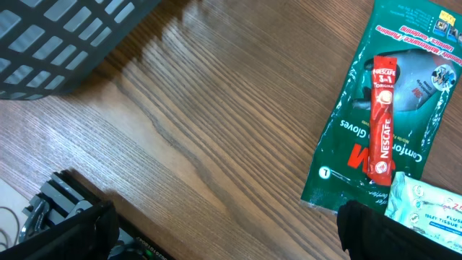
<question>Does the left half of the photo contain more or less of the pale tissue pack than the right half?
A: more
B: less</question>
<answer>B</answer>
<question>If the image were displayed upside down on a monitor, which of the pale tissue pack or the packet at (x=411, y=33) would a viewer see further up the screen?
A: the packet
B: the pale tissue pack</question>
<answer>B</answer>
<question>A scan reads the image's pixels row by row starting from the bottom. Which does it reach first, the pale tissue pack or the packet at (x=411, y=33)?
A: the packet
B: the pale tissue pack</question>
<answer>B</answer>
